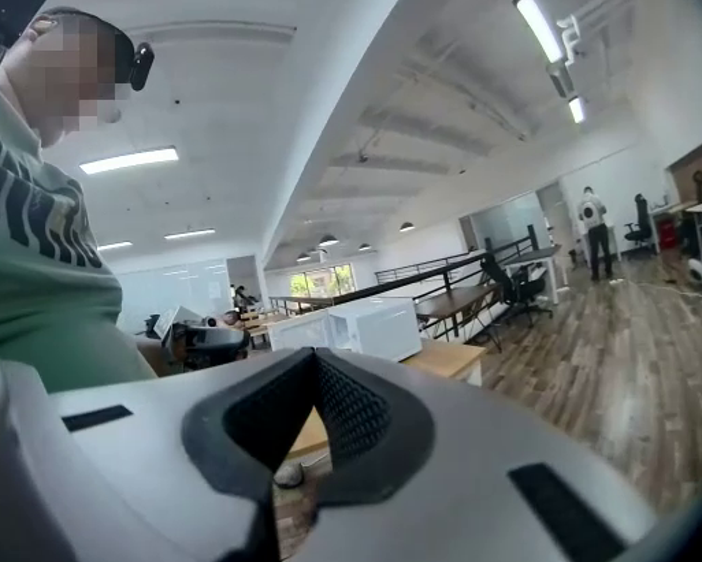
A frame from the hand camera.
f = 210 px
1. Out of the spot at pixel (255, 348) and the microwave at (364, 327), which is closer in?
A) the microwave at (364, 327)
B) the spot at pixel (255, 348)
A) the microwave at (364, 327)
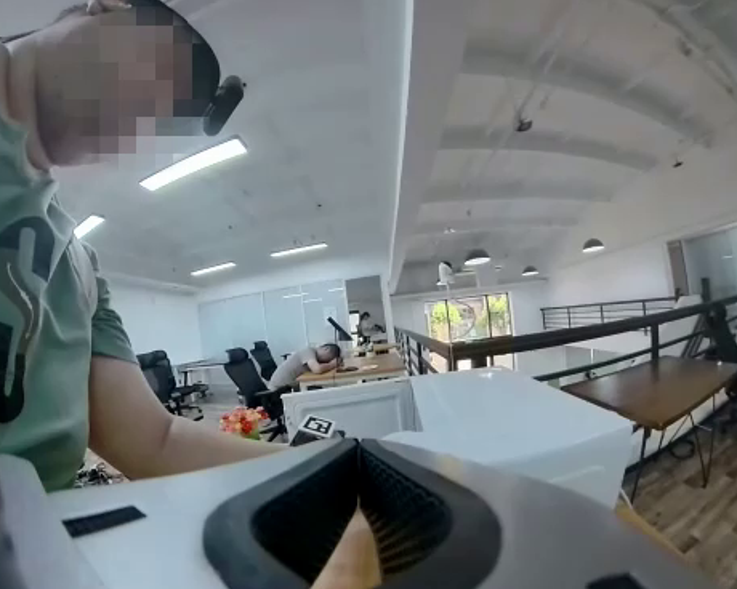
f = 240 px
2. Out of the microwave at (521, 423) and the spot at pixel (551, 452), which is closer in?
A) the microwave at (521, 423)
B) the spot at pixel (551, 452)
B) the spot at pixel (551, 452)
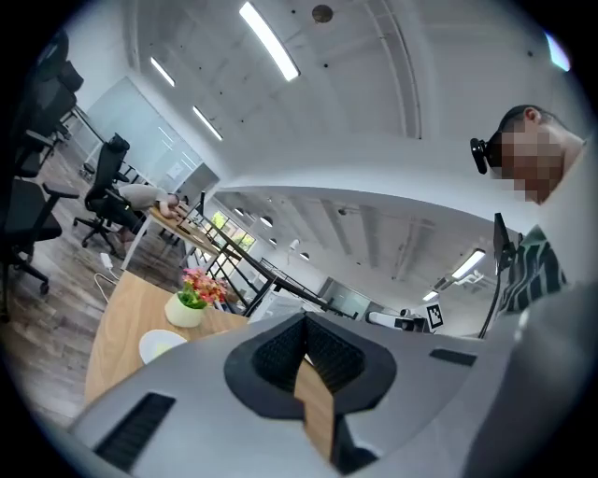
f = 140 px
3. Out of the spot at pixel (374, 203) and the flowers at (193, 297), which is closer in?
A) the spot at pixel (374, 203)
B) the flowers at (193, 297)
B) the flowers at (193, 297)
